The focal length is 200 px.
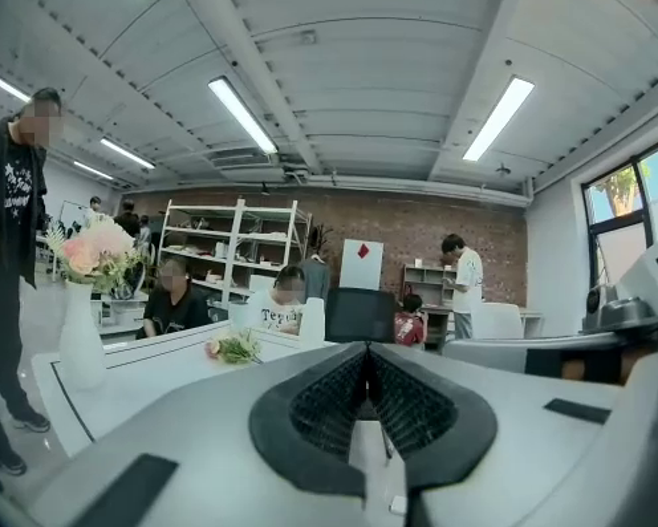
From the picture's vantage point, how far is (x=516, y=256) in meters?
2.511

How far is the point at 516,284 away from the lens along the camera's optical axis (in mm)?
2487

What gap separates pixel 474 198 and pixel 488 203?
410mm

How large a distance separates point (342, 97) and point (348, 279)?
2.131 m

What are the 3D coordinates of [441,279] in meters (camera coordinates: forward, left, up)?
(2.796, -1.704, -0.276)

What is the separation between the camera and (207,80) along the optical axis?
5.164 ft

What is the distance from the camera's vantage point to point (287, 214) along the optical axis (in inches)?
113.85

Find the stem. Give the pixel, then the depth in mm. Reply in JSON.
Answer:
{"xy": [238, 349], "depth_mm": 533}

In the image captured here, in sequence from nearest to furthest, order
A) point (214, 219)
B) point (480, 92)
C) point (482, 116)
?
point (480, 92)
point (482, 116)
point (214, 219)

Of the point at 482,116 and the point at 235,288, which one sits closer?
the point at 482,116

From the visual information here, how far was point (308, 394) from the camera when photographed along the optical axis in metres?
0.089

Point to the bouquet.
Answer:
(96, 255)

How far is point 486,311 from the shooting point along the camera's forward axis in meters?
1.147

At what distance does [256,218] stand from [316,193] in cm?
112.2

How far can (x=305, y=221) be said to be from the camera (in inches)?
128.62

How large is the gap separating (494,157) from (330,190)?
2626 millimetres

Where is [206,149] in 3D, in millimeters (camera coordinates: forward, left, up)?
(2960, 2181, 1880)

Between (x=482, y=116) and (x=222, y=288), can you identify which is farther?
(x=222, y=288)

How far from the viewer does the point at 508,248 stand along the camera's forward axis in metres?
2.562
